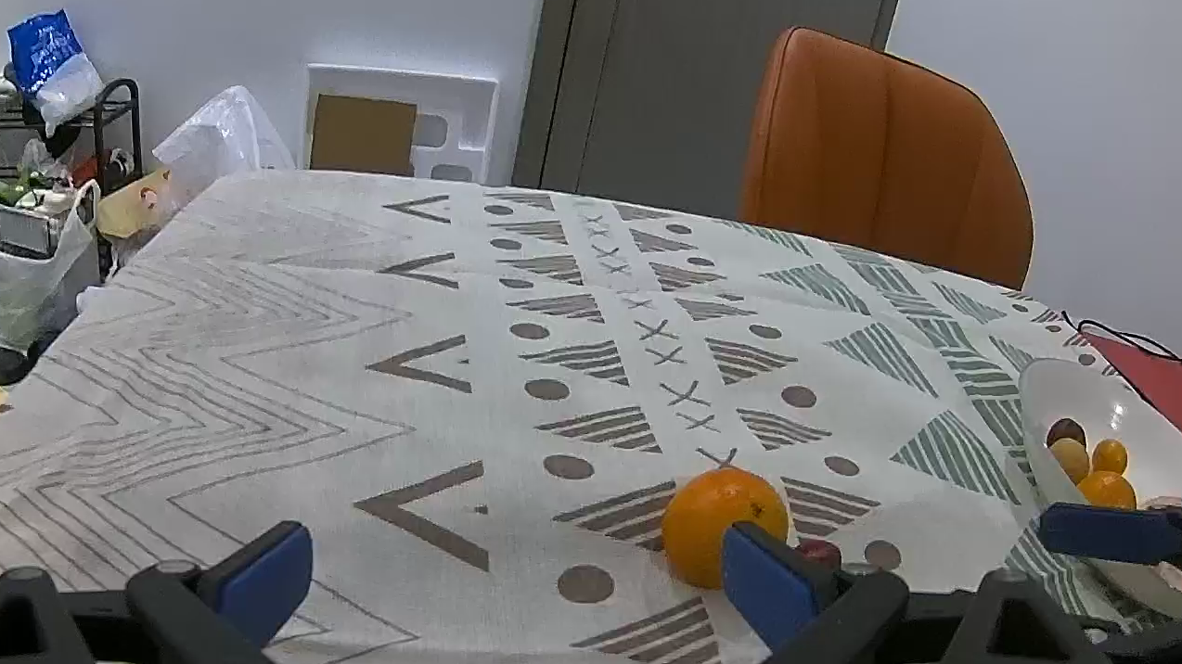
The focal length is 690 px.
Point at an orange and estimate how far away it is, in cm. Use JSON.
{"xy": [721, 498], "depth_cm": 20.6}
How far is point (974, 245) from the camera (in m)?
0.74
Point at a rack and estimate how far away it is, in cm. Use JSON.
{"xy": [108, 108], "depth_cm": 139.6}
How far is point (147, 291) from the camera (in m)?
0.30
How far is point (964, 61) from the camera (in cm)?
117.2
